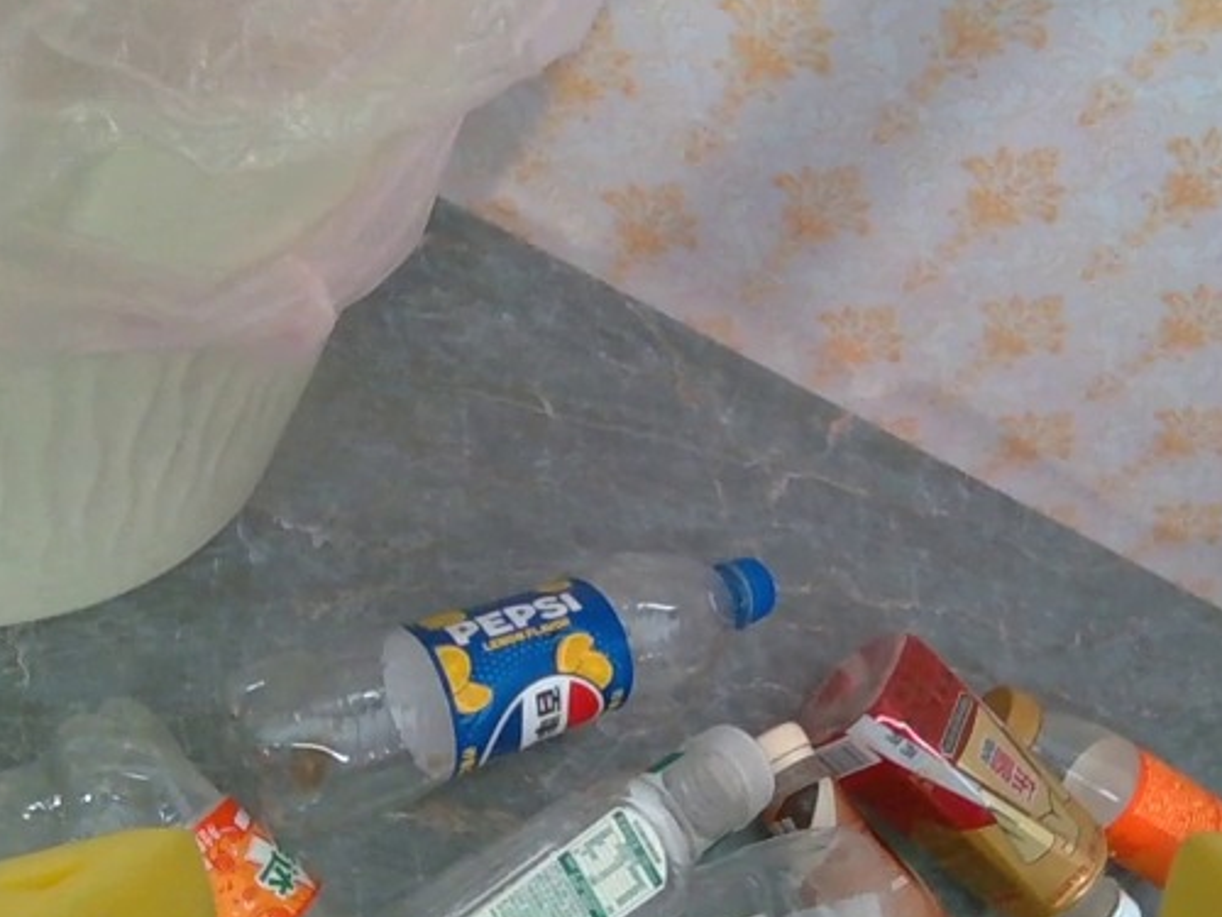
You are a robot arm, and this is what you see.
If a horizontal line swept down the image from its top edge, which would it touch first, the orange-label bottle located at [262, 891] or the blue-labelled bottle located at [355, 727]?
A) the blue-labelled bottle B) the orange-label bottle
A
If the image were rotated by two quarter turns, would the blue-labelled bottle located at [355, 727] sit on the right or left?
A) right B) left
A
